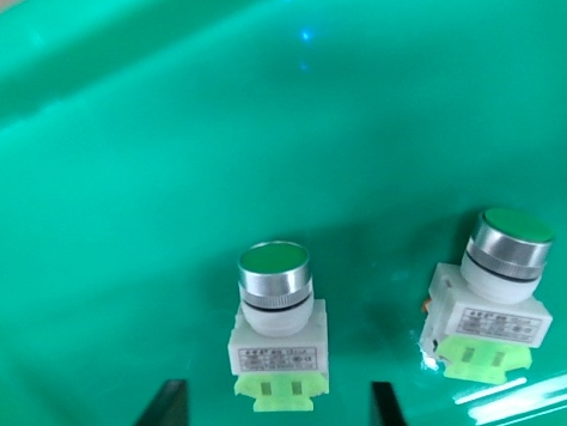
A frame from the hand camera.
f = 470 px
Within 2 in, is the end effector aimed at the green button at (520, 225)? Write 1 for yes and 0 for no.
0
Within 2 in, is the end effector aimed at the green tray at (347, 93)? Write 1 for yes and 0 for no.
0
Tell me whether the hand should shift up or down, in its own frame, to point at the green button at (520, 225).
Move up.
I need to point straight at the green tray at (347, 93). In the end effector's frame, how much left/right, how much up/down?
Shift 24 mm right and 109 mm up.
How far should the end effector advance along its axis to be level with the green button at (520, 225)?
Estimated 8 mm.
